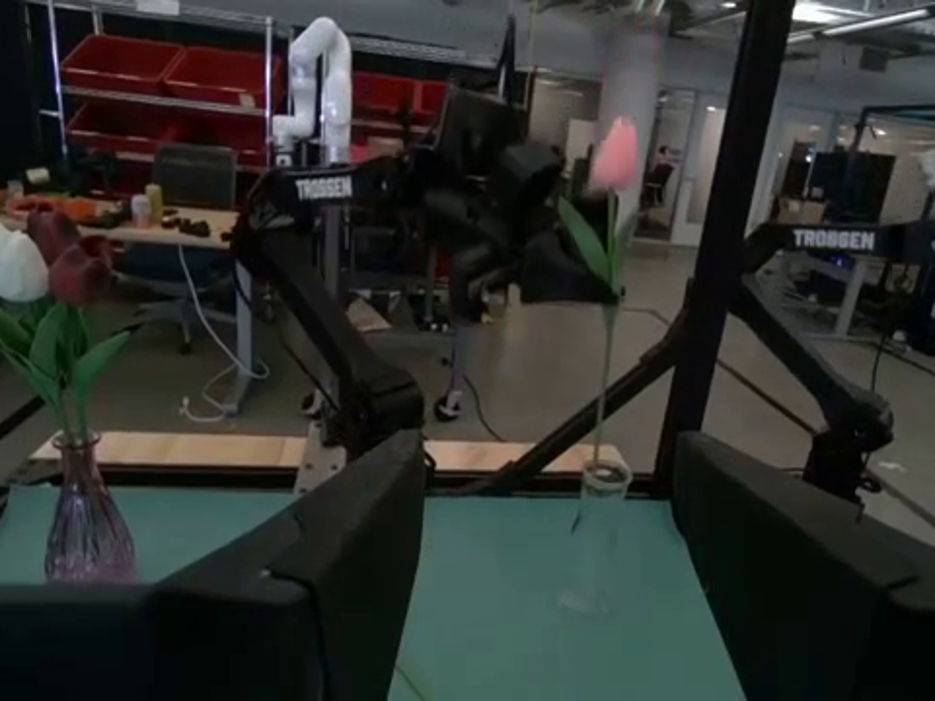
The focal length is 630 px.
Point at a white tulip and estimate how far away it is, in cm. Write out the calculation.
Position in the image: (14, 263)
Edge pixels: (17, 232), (17, 300)
Span in pixels = 300 - 232 = 68 px
Real span: about 4.5 cm
Depth = focal length * real span / span in pixels = 630 * 4.5 / 68 = 41.7 cm
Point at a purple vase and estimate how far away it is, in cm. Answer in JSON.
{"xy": [88, 542], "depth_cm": 53.8}
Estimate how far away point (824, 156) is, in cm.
511.5
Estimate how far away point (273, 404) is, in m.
2.975
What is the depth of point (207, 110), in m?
3.624
